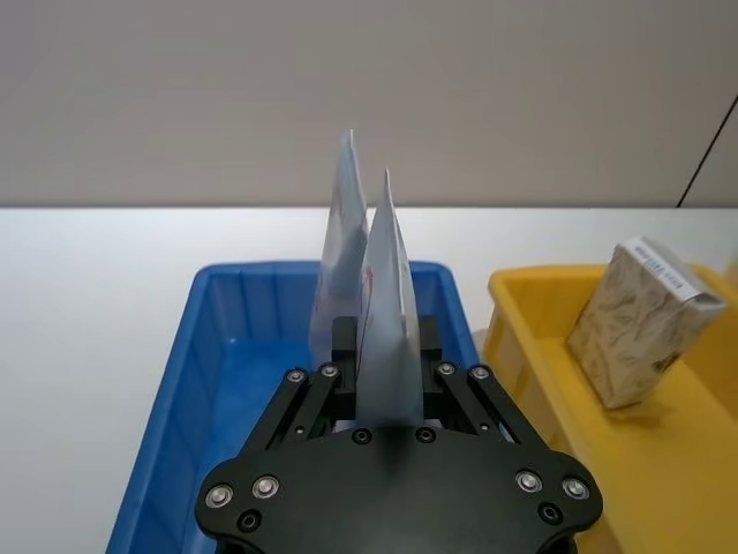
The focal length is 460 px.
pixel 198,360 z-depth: 31.7 cm
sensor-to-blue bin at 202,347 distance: 32.7 cm
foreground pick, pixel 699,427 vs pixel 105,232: Pixel 699,427
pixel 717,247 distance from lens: 54.6 cm
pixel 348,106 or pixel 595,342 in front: Pixel 595,342
